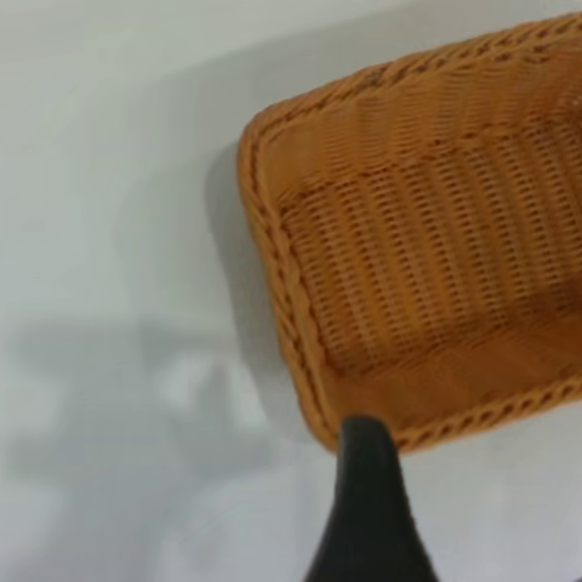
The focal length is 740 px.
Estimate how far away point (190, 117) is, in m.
0.487
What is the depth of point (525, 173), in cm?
50.6
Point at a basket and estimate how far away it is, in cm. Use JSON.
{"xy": [434, 197], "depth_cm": 49.7}
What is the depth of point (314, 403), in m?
0.404
